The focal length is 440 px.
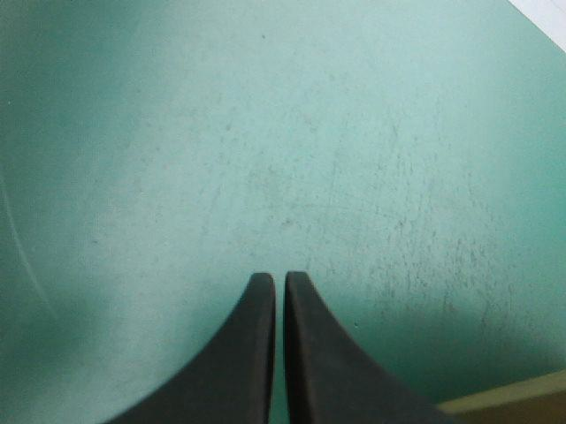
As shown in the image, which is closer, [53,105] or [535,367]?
[53,105]

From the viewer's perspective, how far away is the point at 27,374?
0.223 metres

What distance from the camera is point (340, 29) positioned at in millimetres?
401

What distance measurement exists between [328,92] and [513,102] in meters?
0.286

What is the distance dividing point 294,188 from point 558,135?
42.7 cm

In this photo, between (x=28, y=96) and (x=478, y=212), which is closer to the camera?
(x=28, y=96)

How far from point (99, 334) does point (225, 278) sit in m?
0.082

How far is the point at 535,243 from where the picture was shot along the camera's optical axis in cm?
48.8

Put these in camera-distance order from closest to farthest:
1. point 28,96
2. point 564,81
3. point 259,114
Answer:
point 28,96
point 259,114
point 564,81

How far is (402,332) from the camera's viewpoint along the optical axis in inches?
14.16

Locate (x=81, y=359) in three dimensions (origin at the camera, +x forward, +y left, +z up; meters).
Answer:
(0.237, 0.106, -0.091)

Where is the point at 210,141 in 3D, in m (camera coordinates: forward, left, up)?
(0.306, 0.049, 0.034)

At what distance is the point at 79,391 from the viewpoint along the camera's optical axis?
0.233 metres

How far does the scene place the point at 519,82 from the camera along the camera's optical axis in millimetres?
550

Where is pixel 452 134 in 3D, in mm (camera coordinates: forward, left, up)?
(456, -179, 58)

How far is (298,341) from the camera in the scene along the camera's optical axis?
8.5 centimetres

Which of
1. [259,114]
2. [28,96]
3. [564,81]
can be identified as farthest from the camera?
[564,81]

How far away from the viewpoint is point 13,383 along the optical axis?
0.219 meters

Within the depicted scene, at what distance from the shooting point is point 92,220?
10.04 inches

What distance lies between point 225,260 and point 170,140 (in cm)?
8.8

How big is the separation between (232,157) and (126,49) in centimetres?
9.9

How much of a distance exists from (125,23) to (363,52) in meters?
0.218

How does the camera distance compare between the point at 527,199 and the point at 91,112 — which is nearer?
the point at 91,112
